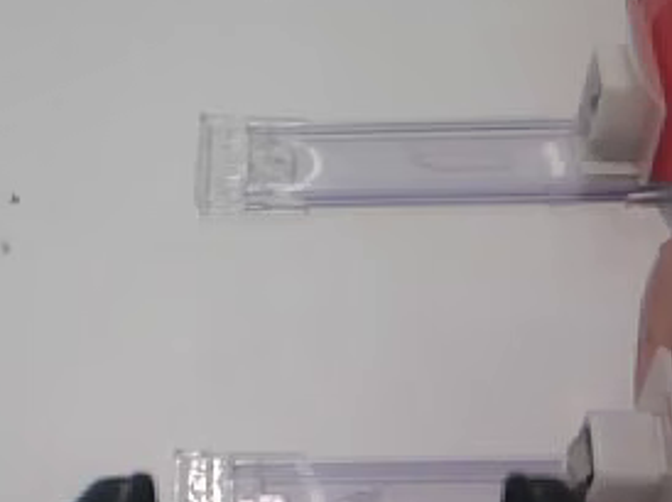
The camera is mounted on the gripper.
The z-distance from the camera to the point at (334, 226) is 390 millimetres.
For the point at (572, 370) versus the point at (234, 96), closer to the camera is the point at (572, 370).
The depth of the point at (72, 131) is 417 millimetres.
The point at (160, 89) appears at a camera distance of 427 millimetres.
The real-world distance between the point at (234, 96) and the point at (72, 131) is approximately 58 millimetres.
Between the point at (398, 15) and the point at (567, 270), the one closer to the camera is the point at (567, 270).
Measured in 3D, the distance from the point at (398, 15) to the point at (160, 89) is 93 millimetres.
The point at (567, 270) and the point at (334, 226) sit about 75 millimetres from each other.
